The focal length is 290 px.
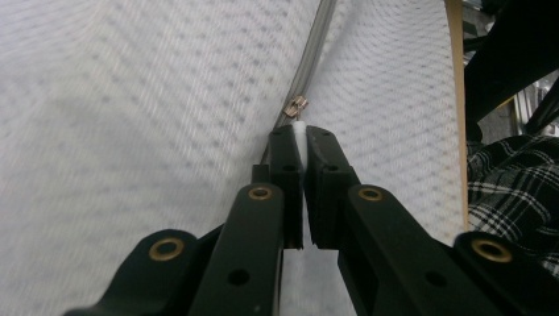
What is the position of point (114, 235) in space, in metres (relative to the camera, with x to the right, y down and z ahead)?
(-0.060, 0.028, 0.103)

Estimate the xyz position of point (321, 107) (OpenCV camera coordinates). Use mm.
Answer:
(23, -27, 156)

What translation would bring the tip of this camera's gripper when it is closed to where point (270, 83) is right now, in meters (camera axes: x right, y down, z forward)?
(-0.014, -0.044, 0.031)

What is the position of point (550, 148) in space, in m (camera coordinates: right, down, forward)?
(0.234, -0.008, 0.244)

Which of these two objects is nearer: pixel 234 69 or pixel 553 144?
pixel 234 69

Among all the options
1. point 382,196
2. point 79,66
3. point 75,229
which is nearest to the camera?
point 382,196

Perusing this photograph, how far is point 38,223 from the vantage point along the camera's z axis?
0.321 ft

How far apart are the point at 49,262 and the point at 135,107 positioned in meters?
0.065

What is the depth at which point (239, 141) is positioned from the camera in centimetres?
13.1

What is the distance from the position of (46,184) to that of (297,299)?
101mm

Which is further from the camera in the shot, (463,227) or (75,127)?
(463,227)

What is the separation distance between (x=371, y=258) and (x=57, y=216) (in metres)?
0.105

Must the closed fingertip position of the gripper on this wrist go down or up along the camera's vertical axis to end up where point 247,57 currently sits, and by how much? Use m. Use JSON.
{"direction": "up", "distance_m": 0.058}

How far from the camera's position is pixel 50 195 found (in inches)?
4.01

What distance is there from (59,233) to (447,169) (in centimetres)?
18.5

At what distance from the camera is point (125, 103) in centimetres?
12.3

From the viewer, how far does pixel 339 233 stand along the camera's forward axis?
8.2 centimetres

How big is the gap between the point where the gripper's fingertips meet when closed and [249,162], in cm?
2.8

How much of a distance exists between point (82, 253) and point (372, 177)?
12.8 cm

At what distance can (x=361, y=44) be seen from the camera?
7.07 inches

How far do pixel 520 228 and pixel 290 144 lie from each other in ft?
0.628

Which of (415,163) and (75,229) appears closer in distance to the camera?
(75,229)

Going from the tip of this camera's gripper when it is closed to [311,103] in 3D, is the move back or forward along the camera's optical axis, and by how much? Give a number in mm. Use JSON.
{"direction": "forward", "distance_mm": 43}

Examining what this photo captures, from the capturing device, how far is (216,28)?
148mm

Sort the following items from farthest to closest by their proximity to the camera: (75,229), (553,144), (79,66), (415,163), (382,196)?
1. (553,144)
2. (415,163)
3. (79,66)
4. (75,229)
5. (382,196)

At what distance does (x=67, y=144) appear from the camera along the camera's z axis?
0.361 ft

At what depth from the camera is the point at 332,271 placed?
0.108 meters
